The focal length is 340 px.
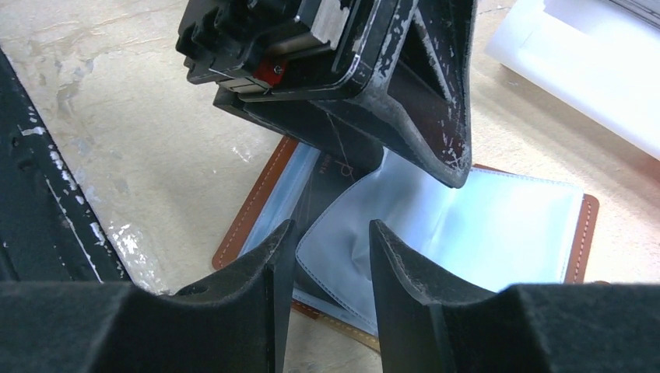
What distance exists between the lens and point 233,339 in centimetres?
5.7

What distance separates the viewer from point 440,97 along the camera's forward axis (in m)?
0.109

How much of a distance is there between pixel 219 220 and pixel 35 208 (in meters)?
0.095

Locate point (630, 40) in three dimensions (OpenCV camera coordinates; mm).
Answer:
(193, -100, 219)

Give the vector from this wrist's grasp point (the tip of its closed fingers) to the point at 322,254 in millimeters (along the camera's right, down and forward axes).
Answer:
(-5, 13, 2)

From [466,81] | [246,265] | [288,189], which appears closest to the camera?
[246,265]

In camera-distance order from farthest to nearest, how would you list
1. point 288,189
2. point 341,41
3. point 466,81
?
point 288,189, point 466,81, point 341,41

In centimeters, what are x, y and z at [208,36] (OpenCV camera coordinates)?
(-3.5, -4.3, 9.2)

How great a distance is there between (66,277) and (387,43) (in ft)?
0.601

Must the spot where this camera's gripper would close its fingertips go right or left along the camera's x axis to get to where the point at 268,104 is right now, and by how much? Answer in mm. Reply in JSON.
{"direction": "left", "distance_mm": 24}

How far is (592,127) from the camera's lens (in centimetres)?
19.7

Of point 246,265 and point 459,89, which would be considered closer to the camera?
point 246,265

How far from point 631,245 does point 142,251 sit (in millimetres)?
252

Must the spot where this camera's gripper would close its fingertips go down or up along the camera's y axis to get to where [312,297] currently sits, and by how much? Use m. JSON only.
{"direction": "down", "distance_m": 0.032}

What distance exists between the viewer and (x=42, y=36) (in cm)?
21.2

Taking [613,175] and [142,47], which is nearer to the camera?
[613,175]

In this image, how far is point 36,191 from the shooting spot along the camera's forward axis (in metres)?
0.175

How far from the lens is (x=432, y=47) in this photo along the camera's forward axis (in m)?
0.091

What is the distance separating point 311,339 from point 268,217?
6.2cm

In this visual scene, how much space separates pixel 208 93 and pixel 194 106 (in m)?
0.011

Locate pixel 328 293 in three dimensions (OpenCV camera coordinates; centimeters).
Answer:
(-0.4, 4.5, 14.9)

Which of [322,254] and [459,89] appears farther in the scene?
[322,254]

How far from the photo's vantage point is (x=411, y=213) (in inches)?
6.64

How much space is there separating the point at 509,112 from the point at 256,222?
15.9 cm

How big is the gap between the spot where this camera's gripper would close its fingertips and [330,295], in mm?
31

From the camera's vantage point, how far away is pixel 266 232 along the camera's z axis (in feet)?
0.555

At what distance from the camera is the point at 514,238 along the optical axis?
0.169 metres
